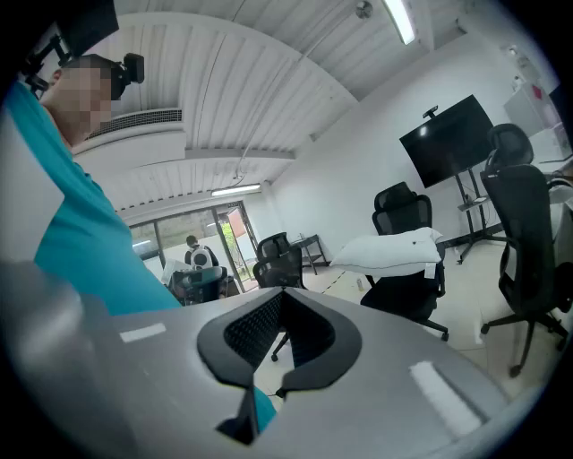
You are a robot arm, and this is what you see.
### Give the depth of the point at (346, 142) relative to the camera. Use a full sentence.
The camera's distance to the point at (346, 142) comes out to 210 cm.

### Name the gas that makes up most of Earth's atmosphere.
Nitrogen

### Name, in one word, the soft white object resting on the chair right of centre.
Pillow

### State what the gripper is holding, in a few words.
Nothing, it's empty

### Estimate the distance that separates the cushion at (394, 252) and the point at (209, 157). Use a full sentence.
A string stretched from the cushion at (394, 252) to the point at (209, 157) would measure 258 cm.

### what is distance of the point at (319, 177) to the camera
Use a full sentence.
The camera's distance to the point at (319, 177) comes out to 273 cm.

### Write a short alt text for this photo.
Fisheye view of a bright office room

### Please determine whether the cushion at (394, 252) is closer to the camera than the point at (233, 154). Answer yes or no.
yes

